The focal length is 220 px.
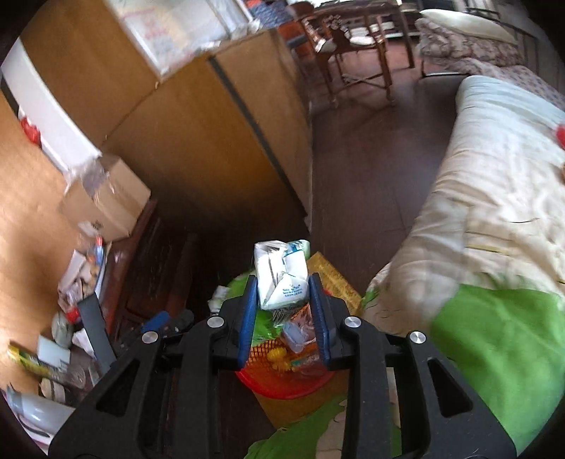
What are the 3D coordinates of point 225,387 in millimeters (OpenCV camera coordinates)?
(-209, 578, 592)

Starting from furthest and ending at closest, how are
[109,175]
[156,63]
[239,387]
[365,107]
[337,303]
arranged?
[365,107], [239,387], [109,175], [156,63], [337,303]

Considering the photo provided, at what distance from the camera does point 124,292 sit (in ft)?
1.51

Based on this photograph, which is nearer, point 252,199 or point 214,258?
point 252,199

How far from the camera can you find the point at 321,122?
1259mm

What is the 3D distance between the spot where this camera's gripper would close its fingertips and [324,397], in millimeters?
412

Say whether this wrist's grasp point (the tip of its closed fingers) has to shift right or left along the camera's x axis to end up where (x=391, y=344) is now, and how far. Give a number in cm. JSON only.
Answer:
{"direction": "right", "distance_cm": 4.2}

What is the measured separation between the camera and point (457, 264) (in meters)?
0.11

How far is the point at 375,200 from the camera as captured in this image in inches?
30.90

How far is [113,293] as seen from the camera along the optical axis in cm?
43.1

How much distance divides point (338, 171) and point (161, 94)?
78.4cm

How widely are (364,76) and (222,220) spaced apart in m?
1.77

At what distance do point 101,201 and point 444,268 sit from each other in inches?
28.71

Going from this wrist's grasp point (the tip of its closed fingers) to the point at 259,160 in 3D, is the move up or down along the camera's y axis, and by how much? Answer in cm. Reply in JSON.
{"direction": "up", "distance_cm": 21.0}

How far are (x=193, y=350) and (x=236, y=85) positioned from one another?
504 mm

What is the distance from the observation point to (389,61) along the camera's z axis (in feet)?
5.14

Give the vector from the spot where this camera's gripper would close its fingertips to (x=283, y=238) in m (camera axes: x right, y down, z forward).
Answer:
(-0.003, 0.019, 0.732)

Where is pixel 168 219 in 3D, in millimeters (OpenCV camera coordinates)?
(-392, -19, 663)

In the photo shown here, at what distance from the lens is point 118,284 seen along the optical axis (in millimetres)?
447

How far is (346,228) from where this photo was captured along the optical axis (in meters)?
0.77

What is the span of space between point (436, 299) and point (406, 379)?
0.07m

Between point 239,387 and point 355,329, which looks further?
point 239,387

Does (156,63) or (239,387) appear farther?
(239,387)

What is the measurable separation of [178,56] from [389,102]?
4.118 ft

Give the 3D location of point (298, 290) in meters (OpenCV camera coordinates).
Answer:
(0.008, 0.035, 0.113)

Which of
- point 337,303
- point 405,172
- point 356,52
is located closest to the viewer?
point 337,303

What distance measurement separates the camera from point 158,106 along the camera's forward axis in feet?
1.38
